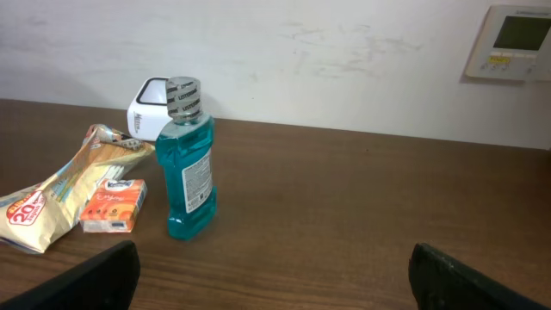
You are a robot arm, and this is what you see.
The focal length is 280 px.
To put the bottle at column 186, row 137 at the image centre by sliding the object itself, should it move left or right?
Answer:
Right
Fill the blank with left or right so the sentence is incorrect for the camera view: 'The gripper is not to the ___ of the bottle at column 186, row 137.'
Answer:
Right
